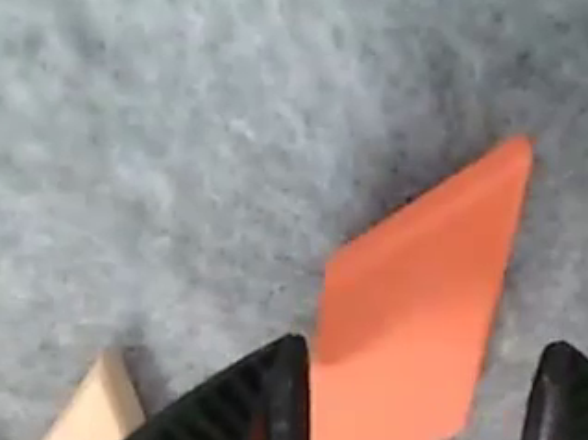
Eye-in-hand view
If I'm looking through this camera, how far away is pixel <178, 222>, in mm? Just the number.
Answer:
133
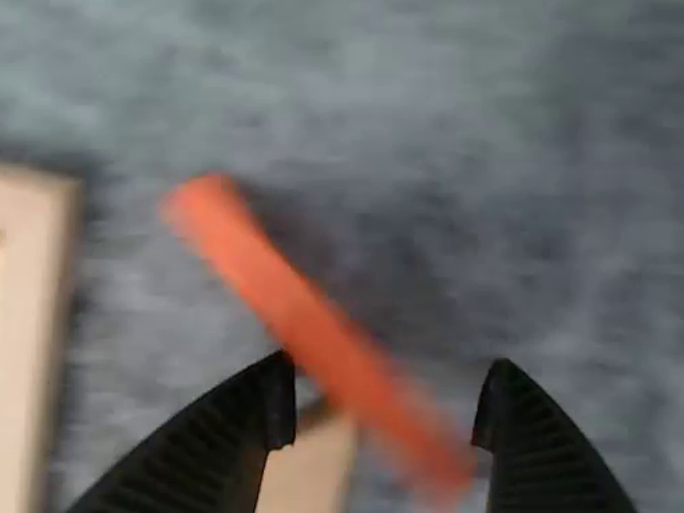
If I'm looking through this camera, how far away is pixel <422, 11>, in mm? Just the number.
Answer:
107
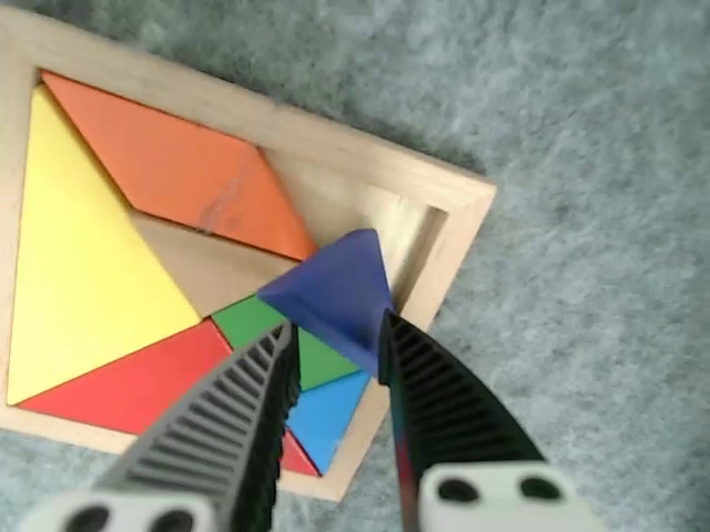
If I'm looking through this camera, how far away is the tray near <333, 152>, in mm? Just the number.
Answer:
115
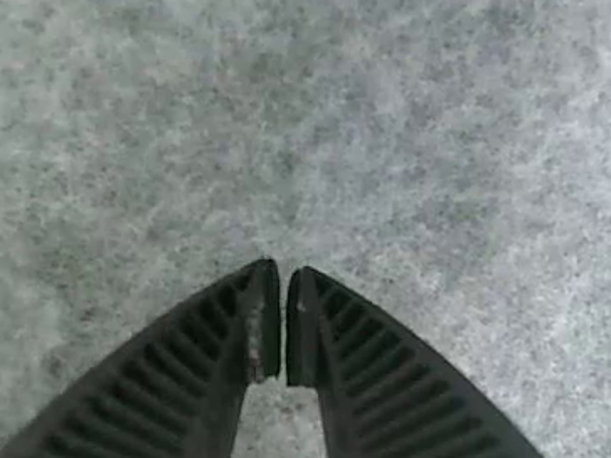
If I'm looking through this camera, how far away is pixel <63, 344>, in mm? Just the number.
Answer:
131
